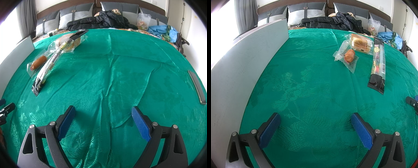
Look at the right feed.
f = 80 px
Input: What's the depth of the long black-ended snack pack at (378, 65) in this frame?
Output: 15.1cm
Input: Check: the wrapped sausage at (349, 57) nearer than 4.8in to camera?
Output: No
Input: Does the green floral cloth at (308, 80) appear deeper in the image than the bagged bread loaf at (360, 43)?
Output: No
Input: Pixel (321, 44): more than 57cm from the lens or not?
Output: No
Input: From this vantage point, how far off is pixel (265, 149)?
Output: 7.4cm
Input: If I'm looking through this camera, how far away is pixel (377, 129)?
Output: 5.8cm
